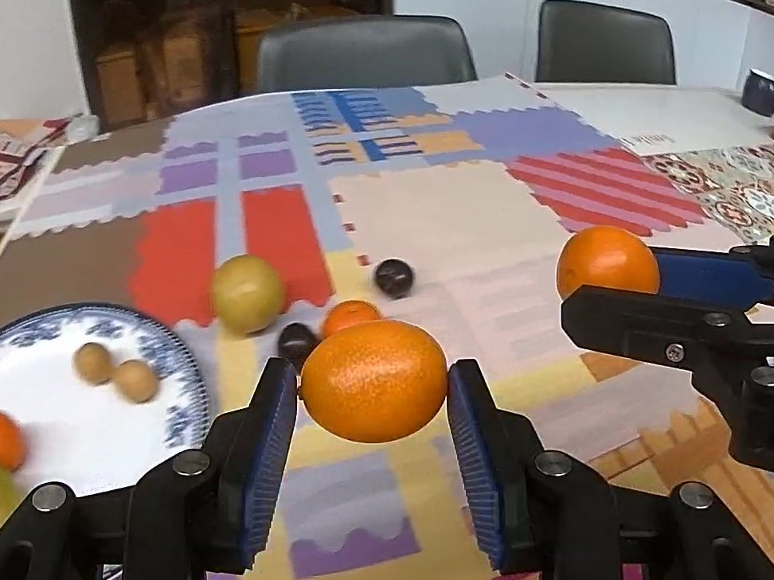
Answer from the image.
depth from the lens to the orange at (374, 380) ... 115 millimetres
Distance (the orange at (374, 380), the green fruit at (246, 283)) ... 195 millimetres
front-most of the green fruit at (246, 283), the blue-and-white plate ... The blue-and-white plate
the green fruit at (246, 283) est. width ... 46 millimetres
